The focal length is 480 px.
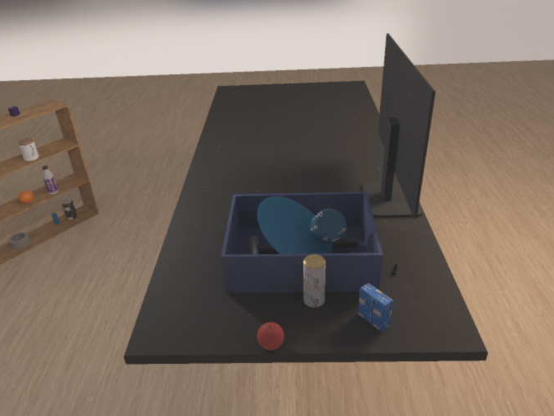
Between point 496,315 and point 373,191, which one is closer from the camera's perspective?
point 373,191

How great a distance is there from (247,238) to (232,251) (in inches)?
4.43

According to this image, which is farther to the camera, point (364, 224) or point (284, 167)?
point (284, 167)

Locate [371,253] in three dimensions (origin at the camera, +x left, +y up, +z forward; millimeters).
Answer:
(-233, -113, 1175)

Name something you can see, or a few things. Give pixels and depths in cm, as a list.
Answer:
- plate (288, 227): 133.8 cm
- monitor (401, 136): 141.3 cm
- can (314, 281): 114.0 cm
- jar (328, 225): 127.3 cm

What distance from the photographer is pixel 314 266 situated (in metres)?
1.121

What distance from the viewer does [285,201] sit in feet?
4.551

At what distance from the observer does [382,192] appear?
1584 mm

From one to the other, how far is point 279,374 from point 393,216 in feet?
2.835

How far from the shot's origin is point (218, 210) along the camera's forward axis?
1.584 meters

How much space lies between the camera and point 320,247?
4.416 feet

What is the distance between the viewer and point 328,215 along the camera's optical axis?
1277 millimetres

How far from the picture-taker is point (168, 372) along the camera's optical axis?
1.972m

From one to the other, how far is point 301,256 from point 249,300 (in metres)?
0.183

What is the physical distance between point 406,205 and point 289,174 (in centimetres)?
44.8

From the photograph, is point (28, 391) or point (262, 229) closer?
point (262, 229)

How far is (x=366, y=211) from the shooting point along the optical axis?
137.2 centimetres

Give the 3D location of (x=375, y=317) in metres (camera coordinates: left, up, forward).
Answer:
(-0.231, -0.256, 1.118)
